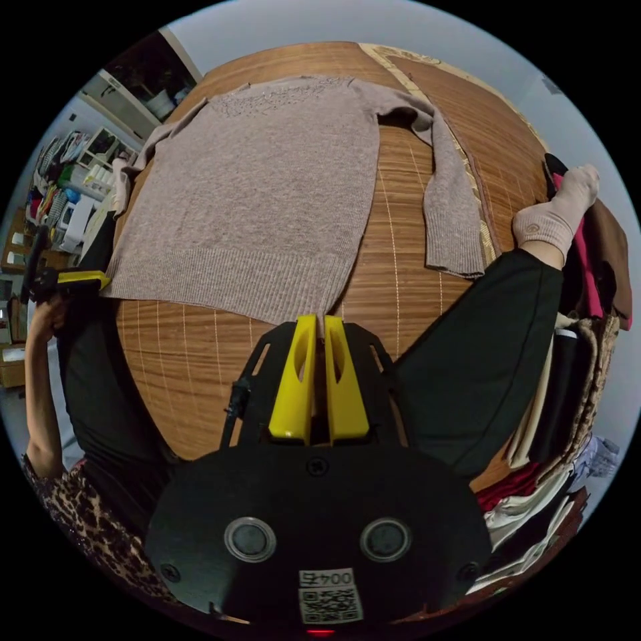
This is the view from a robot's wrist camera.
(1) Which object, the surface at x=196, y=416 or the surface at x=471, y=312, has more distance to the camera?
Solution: The surface at x=196, y=416.
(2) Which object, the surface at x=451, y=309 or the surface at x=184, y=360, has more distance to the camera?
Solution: The surface at x=184, y=360.
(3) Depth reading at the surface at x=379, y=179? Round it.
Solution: Around 19 cm.
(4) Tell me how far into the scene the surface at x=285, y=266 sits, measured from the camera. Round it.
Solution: Around 20 cm.
